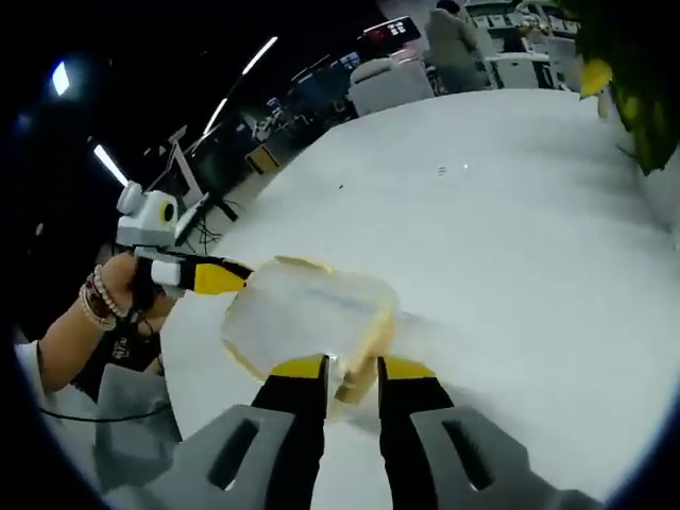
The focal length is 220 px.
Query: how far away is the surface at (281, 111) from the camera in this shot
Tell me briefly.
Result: Maybe 424.9cm.
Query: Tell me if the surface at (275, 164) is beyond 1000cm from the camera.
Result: no
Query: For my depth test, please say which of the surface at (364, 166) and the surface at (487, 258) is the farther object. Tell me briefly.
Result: Looks like the surface at (364, 166).
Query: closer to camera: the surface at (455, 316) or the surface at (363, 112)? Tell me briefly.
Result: The surface at (455, 316), by the look of it.
